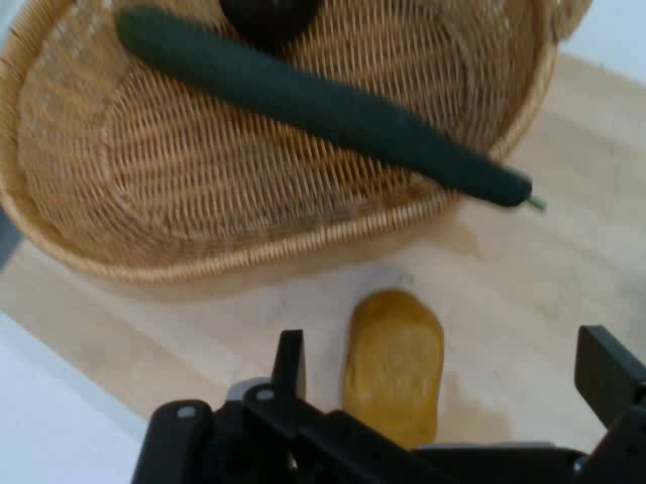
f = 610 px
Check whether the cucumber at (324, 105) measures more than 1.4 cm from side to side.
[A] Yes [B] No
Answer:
A
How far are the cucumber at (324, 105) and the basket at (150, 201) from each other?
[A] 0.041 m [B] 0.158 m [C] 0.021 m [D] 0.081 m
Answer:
B
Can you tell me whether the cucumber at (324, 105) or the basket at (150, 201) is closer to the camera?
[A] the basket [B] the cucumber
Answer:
B
